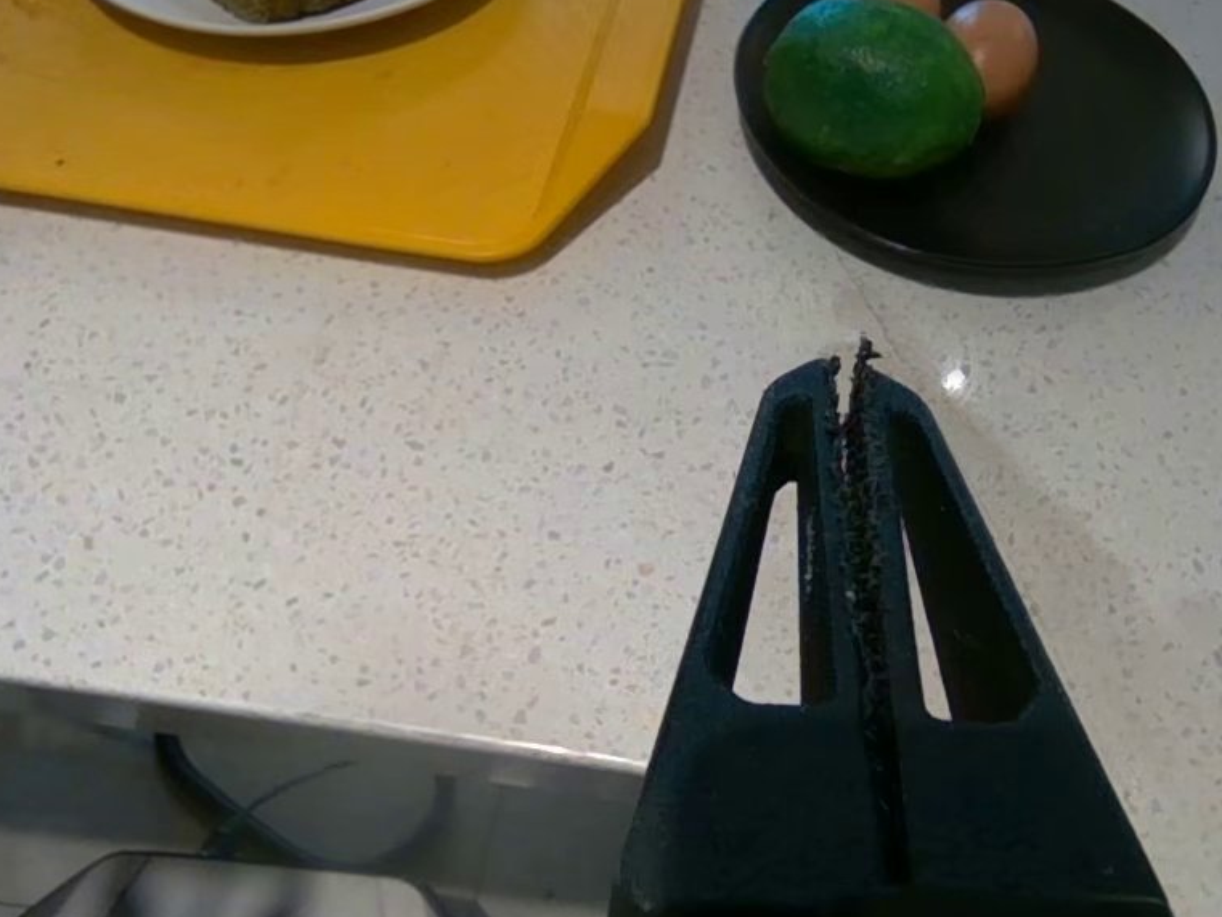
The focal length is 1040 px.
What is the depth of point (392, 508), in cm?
32.4
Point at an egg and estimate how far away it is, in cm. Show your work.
Pixel: (996, 29)
Opposite edges: (979, 0), (1021, 97)
Size in the image = √((1021 − 979)² + (97 − 0)²) = 106 px
Physical size ≈ 4.4 cm
Depth = focal length × physical size ÷ size in the image = 1040 × 4.4 ÷ 106 = 43.2 cm
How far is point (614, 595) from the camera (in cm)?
31.5
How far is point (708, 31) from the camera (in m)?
0.462
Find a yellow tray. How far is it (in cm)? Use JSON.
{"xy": [410, 134], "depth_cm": 41.1}
